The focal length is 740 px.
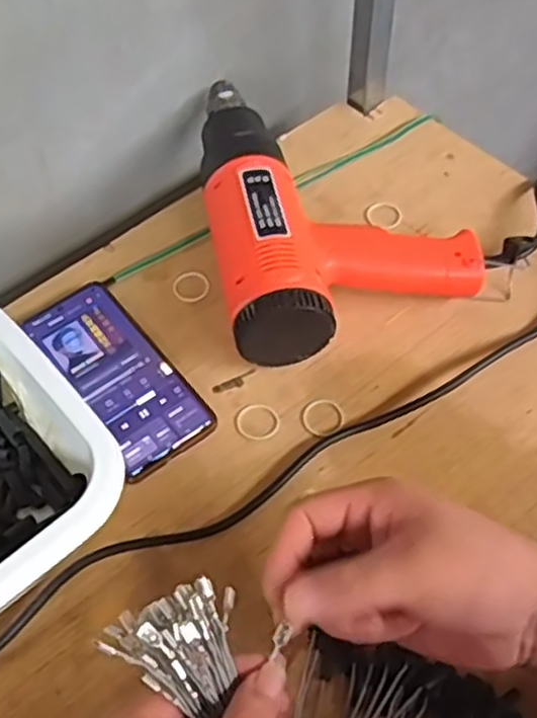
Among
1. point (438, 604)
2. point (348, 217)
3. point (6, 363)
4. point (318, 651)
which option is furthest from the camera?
point (348, 217)

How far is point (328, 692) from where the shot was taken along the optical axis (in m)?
0.413

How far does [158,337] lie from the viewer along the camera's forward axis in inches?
22.08

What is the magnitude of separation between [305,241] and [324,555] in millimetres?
241

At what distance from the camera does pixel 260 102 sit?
0.721 meters

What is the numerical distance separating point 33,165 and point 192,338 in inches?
7.75

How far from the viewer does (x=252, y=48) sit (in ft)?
2.247

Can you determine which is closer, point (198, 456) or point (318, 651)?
point (318, 651)

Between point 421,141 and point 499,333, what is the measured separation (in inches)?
8.62

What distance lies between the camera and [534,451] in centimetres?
49.6

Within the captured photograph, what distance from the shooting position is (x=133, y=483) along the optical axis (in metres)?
0.486

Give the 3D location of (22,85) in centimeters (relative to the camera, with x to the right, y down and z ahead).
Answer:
(-18.3, -20.2, 55.7)

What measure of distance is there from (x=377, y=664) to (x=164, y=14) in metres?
0.513

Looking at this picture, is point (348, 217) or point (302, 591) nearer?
point (302, 591)

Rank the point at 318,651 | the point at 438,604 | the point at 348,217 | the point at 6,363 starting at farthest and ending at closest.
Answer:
the point at 348,217, the point at 6,363, the point at 318,651, the point at 438,604

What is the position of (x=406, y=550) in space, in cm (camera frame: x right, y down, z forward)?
(6.3, 8.9, 34.3)

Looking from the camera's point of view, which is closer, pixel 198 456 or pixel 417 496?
pixel 417 496

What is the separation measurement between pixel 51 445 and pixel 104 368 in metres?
0.081

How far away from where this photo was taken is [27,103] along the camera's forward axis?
22.37 inches

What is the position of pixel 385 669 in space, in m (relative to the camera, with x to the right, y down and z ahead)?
(0.065, 0.173, 0.408)

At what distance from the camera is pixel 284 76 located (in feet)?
2.405

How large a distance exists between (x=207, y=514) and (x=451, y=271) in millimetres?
244

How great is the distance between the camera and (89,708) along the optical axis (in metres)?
0.411
